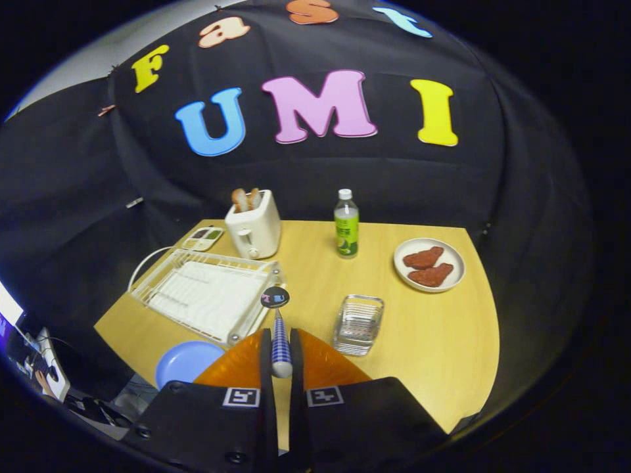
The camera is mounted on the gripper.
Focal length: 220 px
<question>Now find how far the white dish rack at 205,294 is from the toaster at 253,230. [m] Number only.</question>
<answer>0.246</answer>
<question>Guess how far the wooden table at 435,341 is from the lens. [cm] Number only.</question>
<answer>33.9</answer>
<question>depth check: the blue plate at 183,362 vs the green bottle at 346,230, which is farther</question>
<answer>green bottle</answer>
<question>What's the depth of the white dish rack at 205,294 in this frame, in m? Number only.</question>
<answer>0.511</answer>
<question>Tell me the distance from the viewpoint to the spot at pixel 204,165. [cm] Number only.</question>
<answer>77.9</answer>
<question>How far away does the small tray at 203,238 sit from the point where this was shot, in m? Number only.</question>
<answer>0.749</answer>
